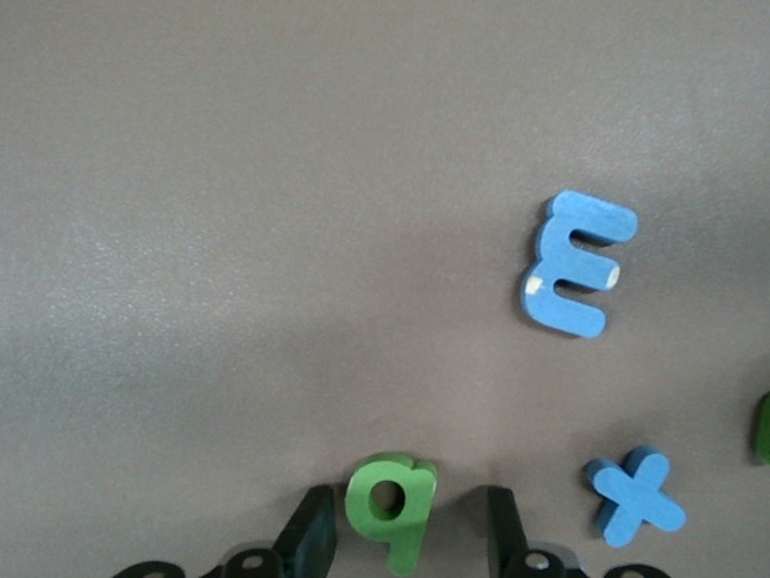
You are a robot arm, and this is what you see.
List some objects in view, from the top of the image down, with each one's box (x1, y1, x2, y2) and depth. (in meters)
blue letter m: [521, 190, 637, 337], 0.140 m
blue letter x: [585, 445, 686, 546], 0.150 m

